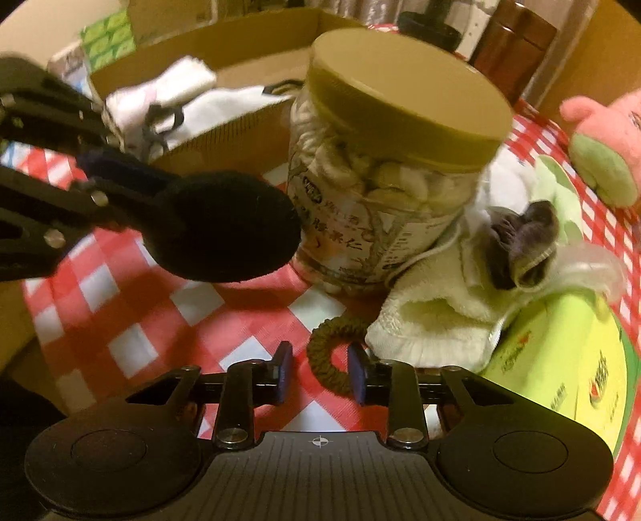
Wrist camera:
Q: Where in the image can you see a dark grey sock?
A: (521, 241)
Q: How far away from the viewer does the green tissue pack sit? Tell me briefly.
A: 9.7 centimeters or so.
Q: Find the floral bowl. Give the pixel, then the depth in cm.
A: I can't spot any floral bowl.
